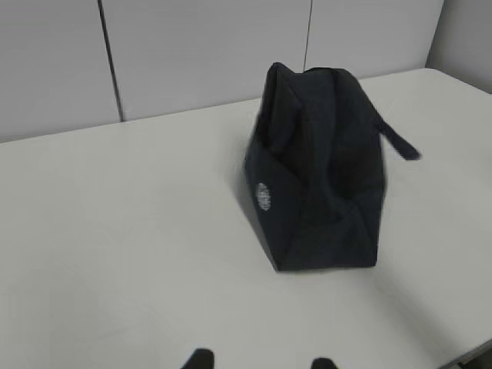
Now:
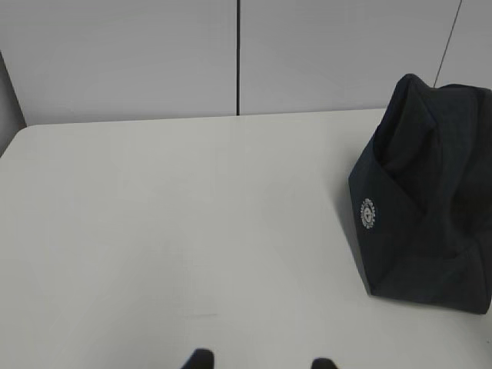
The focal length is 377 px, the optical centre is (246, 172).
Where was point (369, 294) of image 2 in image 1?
[277, 270]
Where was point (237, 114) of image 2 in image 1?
[122, 121]
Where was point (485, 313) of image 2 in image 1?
[374, 264]
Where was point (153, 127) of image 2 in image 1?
[27, 150]
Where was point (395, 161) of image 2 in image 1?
[277, 144]
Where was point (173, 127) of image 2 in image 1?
[51, 146]
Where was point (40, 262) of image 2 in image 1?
out of view
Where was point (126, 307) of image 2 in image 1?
[28, 352]
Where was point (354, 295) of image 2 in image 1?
[263, 276]
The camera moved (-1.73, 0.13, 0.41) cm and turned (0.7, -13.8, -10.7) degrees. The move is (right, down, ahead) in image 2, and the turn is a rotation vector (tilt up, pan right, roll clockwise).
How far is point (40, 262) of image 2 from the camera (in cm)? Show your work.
In image 1: out of view, so can't triangulate
Estimated depth ~ 42.9 cm
